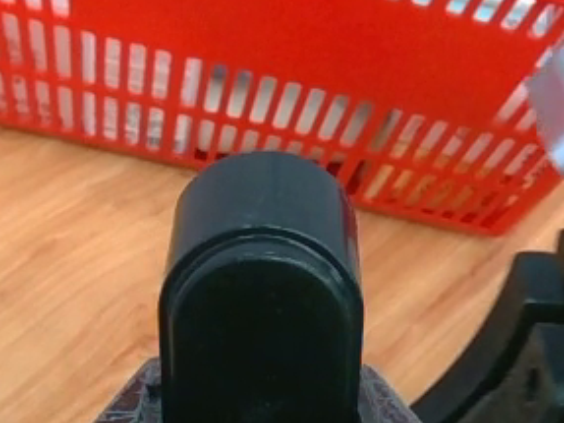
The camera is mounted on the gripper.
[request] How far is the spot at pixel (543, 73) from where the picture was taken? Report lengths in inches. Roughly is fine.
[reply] Approximately 7 in.
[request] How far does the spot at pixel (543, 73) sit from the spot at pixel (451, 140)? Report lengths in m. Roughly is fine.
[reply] Approximately 0.35 m.
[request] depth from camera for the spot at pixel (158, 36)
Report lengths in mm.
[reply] Approximately 484 mm.
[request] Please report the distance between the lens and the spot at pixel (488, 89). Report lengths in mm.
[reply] Approximately 490 mm.
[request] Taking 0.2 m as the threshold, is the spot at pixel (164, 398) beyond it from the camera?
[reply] No.
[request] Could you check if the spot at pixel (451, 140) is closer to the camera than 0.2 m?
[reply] No.
